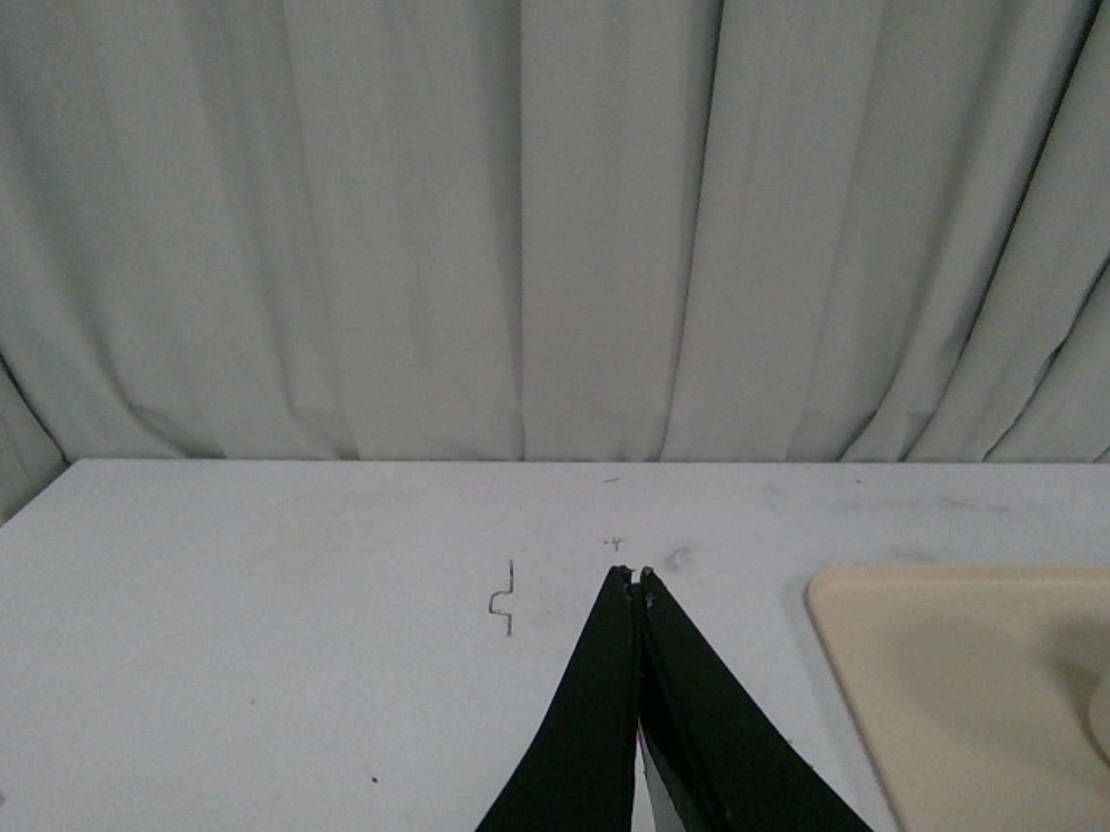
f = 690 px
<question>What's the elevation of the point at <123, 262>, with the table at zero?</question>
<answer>190 mm</answer>
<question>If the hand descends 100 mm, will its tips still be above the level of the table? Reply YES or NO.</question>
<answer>YES</answer>
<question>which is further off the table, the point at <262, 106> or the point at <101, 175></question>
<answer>the point at <262, 106></answer>
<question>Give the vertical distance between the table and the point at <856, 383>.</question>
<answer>85 mm</answer>
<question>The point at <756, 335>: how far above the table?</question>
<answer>136 mm</answer>
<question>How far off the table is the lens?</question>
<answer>334 mm</answer>
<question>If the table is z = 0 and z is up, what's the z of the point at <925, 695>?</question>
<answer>0 mm</answer>
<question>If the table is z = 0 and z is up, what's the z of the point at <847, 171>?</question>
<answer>254 mm</answer>
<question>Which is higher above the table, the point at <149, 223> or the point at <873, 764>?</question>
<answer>the point at <149, 223></answer>
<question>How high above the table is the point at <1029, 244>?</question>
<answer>207 mm</answer>
